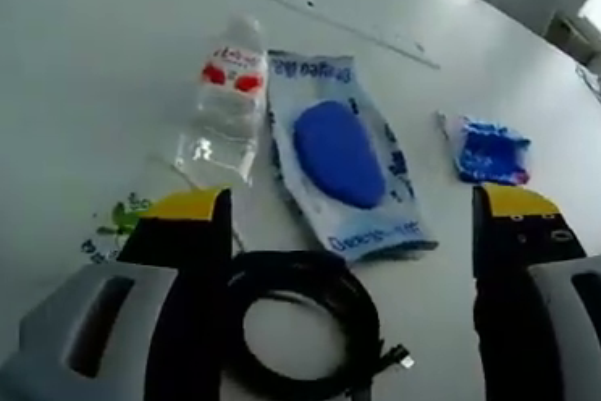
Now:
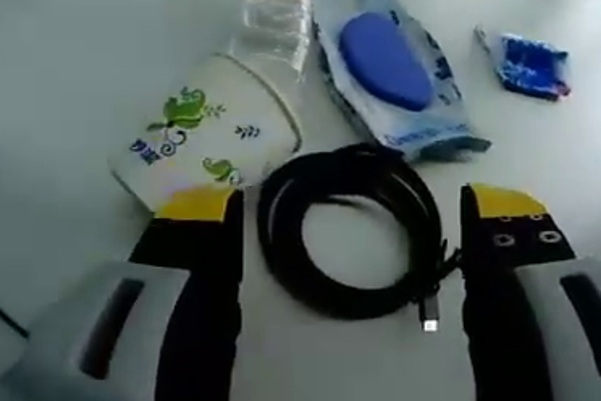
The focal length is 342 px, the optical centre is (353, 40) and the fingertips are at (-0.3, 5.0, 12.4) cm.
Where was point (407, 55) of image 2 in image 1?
[363, 148]
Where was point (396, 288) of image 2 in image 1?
[331, 379]
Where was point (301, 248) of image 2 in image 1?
[242, 341]
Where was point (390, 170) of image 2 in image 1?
[333, 272]
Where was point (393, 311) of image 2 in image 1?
[328, 398]
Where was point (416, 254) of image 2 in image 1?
[352, 349]
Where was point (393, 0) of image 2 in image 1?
[354, 86]
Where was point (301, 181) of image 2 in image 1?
[245, 279]
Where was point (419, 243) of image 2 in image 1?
[355, 339]
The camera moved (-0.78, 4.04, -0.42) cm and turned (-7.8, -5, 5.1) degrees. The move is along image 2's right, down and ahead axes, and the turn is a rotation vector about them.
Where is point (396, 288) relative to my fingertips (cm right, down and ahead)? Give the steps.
Match in image 1: (331, 379)
Lens distortion: too large to triangulate
Depth by eye ≈ 14.8 cm
Right of the camera ≈ 2.4 cm
Down from the camera ≈ 13.4 cm
Offset = (right, down, depth) − fingertips = (2.4, 13.4, 14.8) − (-0.3, 5.0, 12.4) = (2.7, 8.4, 2.4) cm
Is that point where the fingertips would close? no
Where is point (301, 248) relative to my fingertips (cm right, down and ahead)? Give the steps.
Match in image 1: (242, 341)
Lens distortion: too large to triangulate
Depth by eye ≈ 15.4 cm
Right of the camera ≈ -2.7 cm
Down from the camera ≈ 10.9 cm
Offset = (right, down, depth) − fingertips = (-2.7, 10.9, 15.4) − (-0.3, 5.0, 12.4) = (-2.4, 5.9, 3.0) cm
Is that point where the fingertips would close? no
